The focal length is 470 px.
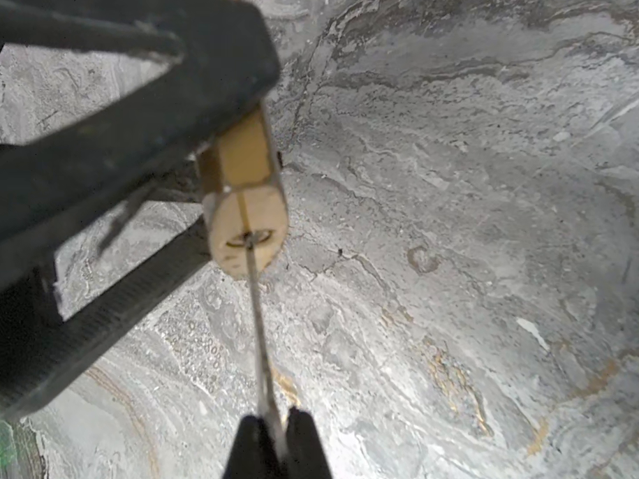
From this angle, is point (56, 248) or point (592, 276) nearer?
point (56, 248)

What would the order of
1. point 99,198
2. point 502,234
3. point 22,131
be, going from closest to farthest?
point 99,198 → point 502,234 → point 22,131

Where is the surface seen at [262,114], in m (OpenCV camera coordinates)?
(-0.010, -0.019, 0.073)

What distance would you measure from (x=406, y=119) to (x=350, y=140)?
31mm

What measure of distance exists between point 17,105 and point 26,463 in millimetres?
283

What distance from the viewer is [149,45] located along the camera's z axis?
2.68 inches

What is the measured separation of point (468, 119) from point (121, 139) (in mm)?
198

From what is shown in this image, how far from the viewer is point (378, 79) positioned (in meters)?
0.250

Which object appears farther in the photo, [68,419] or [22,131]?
[22,131]

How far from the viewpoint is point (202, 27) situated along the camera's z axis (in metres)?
0.069

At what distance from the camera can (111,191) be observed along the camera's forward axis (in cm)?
6.0

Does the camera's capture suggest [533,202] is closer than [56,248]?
No

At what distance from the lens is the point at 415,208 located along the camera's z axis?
0.758 ft

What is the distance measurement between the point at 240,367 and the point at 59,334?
0.153m

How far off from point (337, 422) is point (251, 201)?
179 millimetres

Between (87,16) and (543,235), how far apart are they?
19.4 cm

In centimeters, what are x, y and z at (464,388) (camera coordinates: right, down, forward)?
(5.9, 5.6, 21.1)

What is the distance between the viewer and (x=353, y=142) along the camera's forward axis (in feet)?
0.821

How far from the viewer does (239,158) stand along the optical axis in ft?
0.233

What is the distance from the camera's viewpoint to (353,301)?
0.237 m

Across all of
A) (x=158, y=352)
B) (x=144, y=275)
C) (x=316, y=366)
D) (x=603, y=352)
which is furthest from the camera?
(x=158, y=352)

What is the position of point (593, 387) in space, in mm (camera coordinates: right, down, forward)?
(101, 50, 194)

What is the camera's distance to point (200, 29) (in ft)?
0.225
